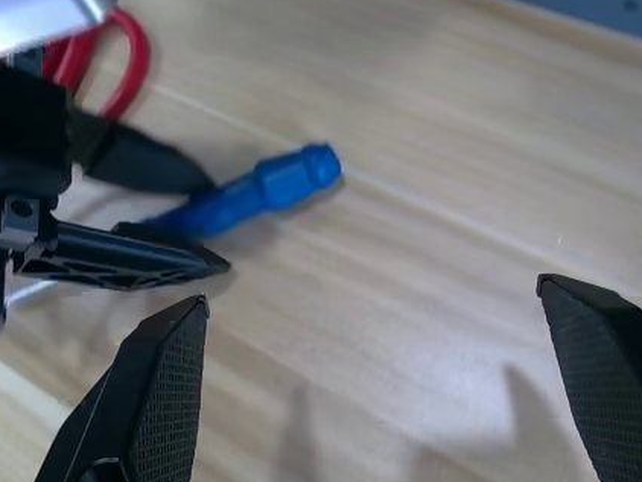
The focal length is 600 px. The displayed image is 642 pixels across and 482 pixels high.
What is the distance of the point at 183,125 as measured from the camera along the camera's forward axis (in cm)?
27.8

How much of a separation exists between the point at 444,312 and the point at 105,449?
16.4 centimetres

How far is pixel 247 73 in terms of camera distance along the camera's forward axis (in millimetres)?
279

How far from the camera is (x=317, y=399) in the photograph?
0.226 meters

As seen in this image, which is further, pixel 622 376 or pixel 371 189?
pixel 371 189

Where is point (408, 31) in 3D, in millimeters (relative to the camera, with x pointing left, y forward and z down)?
(-39, 267, -92)

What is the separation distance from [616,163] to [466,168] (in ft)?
0.188

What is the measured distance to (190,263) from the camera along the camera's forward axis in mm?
225

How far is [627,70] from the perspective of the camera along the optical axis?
0.781 ft

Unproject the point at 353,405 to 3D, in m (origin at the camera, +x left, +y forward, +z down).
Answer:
(-0.012, 0.223, 0.062)

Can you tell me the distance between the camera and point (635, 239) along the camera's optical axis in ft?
0.719

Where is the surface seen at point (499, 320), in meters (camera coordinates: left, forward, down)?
(-0.067, 0.221, 0.030)

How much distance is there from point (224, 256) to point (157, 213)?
0.125 feet

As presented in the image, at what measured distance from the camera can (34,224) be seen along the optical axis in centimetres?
18.4

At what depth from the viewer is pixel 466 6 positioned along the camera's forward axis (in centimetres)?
26.3

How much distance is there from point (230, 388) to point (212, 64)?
150 millimetres

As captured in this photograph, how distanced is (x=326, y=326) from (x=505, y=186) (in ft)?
0.295

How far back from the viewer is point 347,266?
0.787 feet

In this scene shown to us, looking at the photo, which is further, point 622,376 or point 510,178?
point 510,178

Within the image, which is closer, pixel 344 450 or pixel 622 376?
pixel 622 376

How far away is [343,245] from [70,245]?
101 mm
